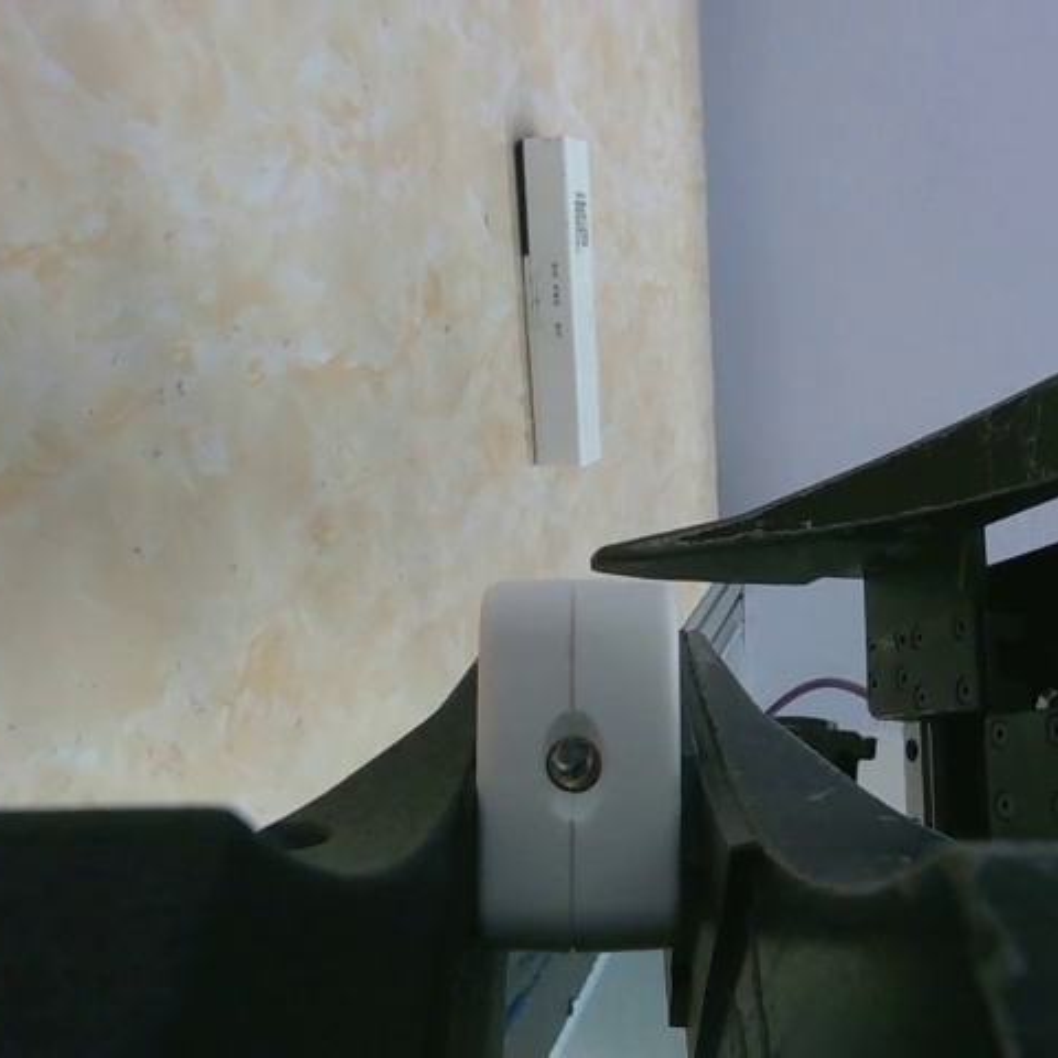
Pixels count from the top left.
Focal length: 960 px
(1) Please report the distance between the lens and the white strip. No need to be exact.
Solution: 44 cm
(2) Please report the distance between the lens and the bench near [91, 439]. No need to be exact.
Solution: 23 cm
(3) Estimate the white strip's real width, not how big it looks in the image. No need to be exact.
Solution: 3 cm
(4) Please, the length of the white strip? No need to be exact.
Solution: 15 cm
(5) Compute the norm of the vector from the bench to the white strip near [563, 298]. No need to be exact.
Solution: 25 cm
